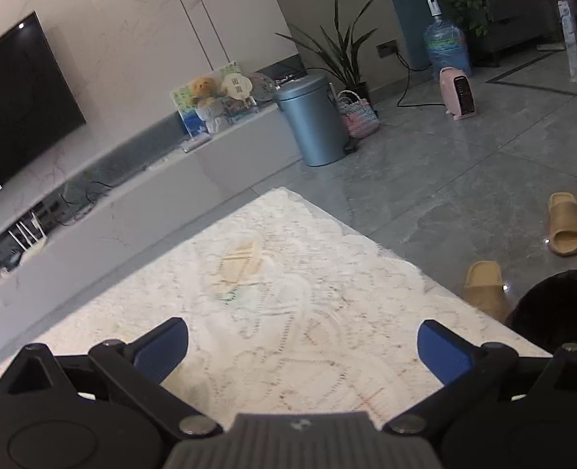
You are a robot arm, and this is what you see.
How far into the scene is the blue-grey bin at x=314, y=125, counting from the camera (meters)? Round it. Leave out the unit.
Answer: 1.5
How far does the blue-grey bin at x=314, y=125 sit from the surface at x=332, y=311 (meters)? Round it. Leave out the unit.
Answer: 1.3
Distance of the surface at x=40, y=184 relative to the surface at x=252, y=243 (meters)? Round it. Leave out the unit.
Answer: 1.6
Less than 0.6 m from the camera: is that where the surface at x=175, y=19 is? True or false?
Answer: false
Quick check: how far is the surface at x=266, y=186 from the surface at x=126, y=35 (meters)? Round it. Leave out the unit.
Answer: 1.0
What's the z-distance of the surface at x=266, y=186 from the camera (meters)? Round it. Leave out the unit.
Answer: 1.6
